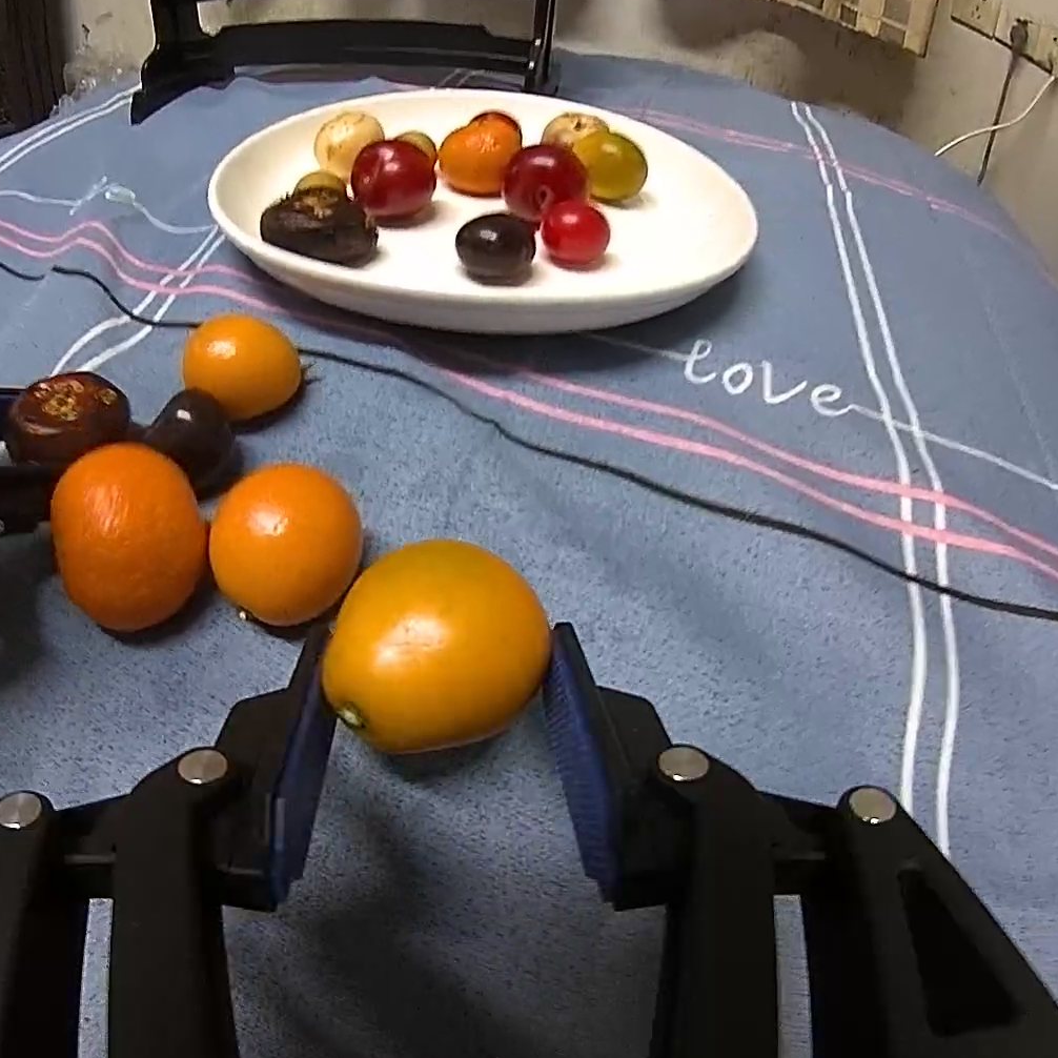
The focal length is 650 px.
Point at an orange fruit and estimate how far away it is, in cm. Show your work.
Location: (287, 530)
Edges: (241, 608), (330, 476)
Size in pixels = sqrt((330 - 241)^2 + (608 - 476)^2) = 159 px
True size: about 3.8 cm
Depth = focal length * true size / size in pixels = 650 * 3.8 / 159 = 15.5 cm
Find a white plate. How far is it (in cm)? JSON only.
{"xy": [691, 227], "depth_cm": 27.8}
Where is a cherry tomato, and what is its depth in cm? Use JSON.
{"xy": [573, 231], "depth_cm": 24.7}
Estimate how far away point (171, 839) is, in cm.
6.0
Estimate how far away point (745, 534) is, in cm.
17.2
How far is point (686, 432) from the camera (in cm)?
19.8
